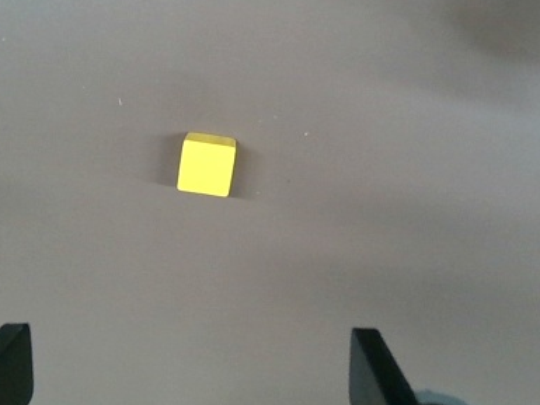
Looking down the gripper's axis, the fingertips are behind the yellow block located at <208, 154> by 0.35 meters.
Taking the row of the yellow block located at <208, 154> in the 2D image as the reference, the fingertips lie below it.
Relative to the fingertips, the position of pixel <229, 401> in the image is lower.
